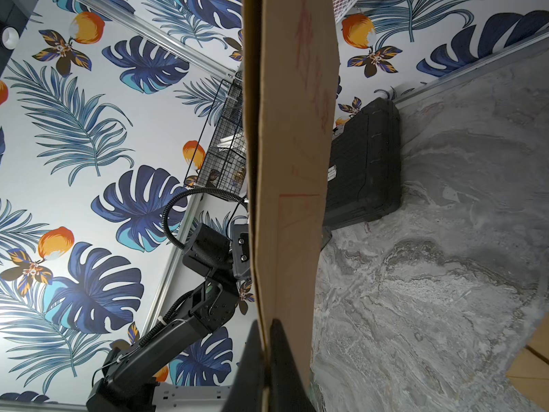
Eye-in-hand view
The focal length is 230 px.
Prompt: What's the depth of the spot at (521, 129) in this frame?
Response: 35.7 cm

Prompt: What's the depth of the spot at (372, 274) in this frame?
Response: 50.9 cm

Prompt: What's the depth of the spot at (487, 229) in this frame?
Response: 35.4 cm

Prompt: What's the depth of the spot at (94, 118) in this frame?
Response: 65.2 cm

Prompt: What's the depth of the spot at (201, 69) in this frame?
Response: 76.0 cm

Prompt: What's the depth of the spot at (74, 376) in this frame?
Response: 64.1 cm

